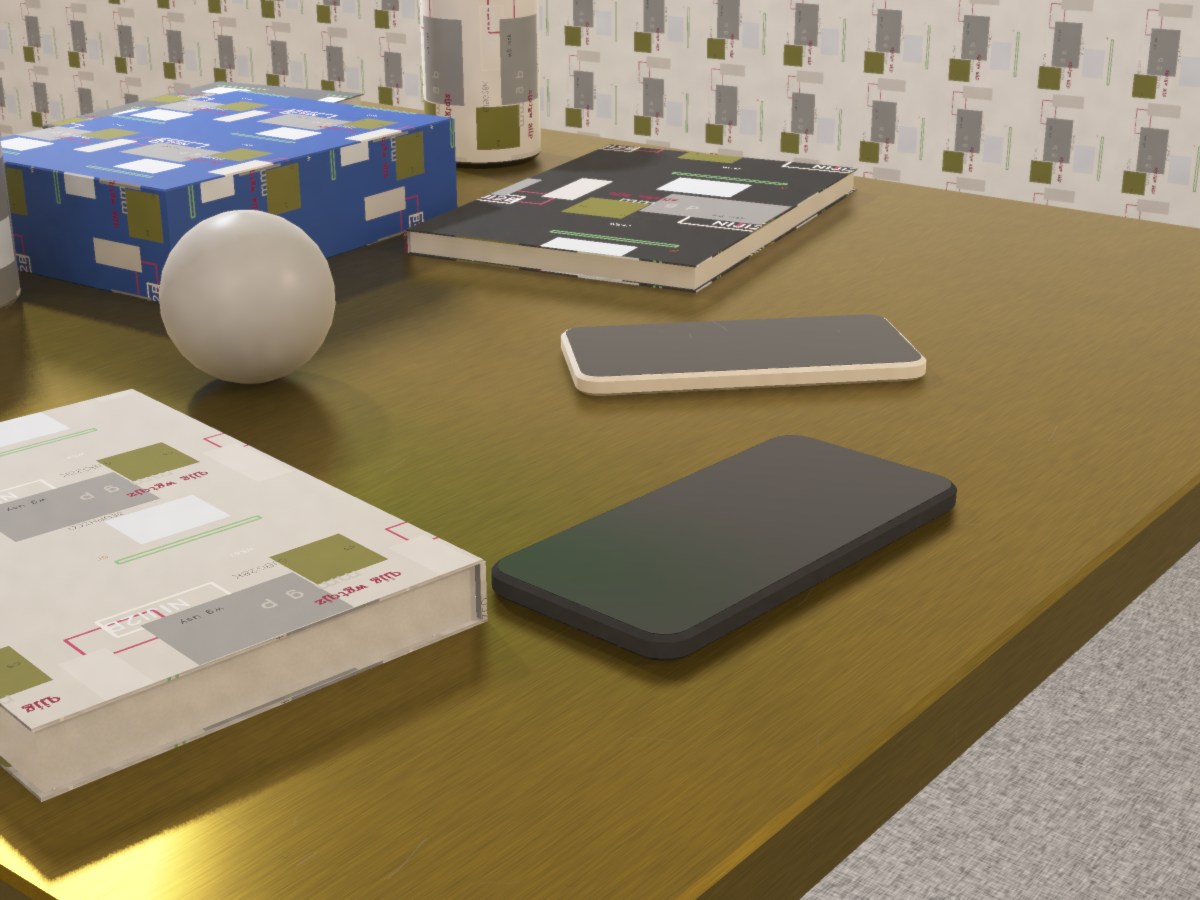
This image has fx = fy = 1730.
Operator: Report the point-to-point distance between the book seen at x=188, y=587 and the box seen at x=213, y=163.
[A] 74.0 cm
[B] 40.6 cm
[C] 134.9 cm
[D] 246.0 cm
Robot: B
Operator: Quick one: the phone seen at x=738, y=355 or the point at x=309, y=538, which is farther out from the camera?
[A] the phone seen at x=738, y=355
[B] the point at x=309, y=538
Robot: A
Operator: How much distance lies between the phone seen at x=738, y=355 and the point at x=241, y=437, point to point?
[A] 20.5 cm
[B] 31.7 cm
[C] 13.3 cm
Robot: A
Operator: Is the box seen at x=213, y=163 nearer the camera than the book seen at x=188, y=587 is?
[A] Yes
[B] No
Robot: B
